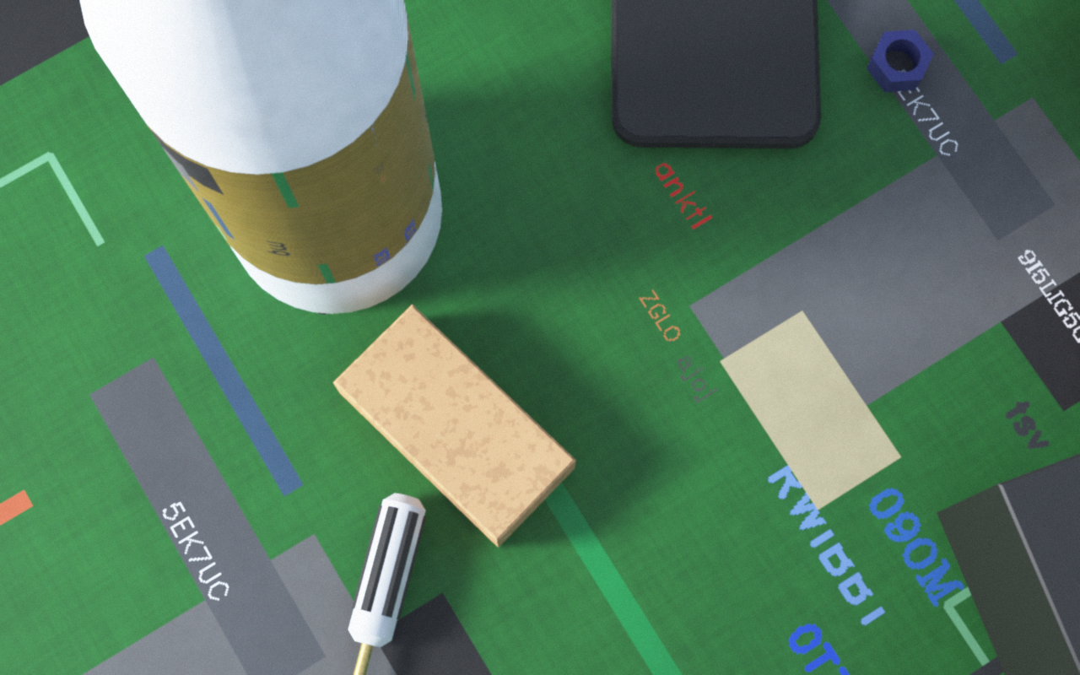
The box at pixel (455,425) and the nut at pixel (907,46): distance in centimeters? Leave out the unit. -> 21.5
The surface at (830,210) and the surface at (428,106): distance in centimeters? Leave out the unit. -> 14.9
The screwdriver at pixel (386,574) and the surface at (78,459): distance in centimeters? Leave out the unit. -> 11.6
The surface at (485,413) and the surface at (617,202): distance in centimeters? Leave out the unit. -> 9.4
The surface at (434,401) and the surface at (483,391): distance in centimeters? Leave out the unit. -> 1.7
Is the surface at (483,391) less than 20 cm from the camera? -> Nope.
the depth at the box at pixel (455,425) in centimeters? Leave out the unit. -> 51.9
Depth to the screwdriver at pixel (386,574), please. In centimeters, please. Leave out the unit. -> 51.3
